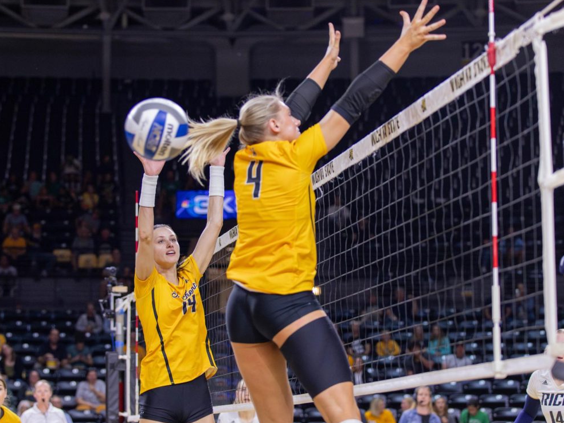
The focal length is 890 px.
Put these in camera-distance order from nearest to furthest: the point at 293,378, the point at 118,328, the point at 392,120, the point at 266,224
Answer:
1. the point at 266,224
2. the point at 392,120
3. the point at 293,378
4. the point at 118,328

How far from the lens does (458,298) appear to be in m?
18.5

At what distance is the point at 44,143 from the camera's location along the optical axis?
74.9 feet

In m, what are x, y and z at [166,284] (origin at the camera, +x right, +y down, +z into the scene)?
(-0.78, 0.49, 6.01)

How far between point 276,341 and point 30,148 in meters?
20.0

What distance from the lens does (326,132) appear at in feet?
12.7

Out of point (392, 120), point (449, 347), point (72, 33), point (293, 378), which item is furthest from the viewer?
point (72, 33)

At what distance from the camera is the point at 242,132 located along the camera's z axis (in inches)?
162

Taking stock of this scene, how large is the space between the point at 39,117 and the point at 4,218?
415cm

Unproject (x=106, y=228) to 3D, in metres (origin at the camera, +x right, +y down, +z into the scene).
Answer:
(-4.04, 0.39, 20.49)

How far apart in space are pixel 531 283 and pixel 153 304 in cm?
1315

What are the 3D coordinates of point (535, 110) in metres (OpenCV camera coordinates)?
(6.30, -2.51, 22.10)

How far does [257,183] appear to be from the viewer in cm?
397

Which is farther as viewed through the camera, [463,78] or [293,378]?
[293,378]

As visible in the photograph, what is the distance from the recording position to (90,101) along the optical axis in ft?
78.1

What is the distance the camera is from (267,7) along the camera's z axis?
22.4m

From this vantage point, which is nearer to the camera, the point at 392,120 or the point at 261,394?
the point at 261,394

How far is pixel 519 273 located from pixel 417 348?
4.18 m

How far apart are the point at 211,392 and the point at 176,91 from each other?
16267 mm

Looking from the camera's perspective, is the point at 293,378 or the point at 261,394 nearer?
the point at 261,394

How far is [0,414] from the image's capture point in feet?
28.3

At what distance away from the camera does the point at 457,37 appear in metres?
22.1

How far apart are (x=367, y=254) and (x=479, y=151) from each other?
14.7 ft
